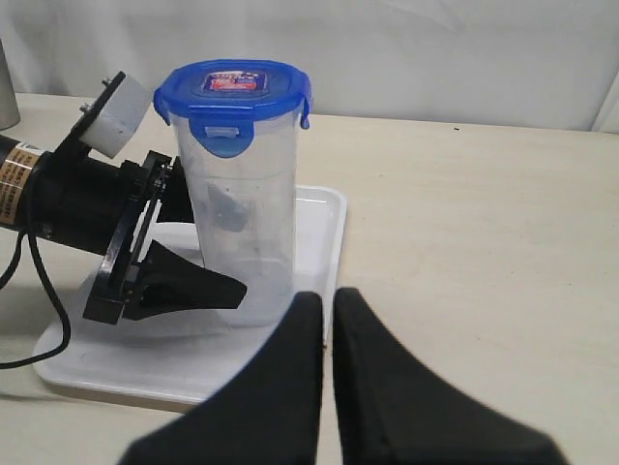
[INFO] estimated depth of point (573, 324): 0.367 m
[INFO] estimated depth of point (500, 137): 0.640 m
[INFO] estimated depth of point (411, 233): 0.461 m
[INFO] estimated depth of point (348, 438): 0.088 m
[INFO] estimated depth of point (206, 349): 0.344 m
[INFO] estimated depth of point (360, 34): 0.633 m
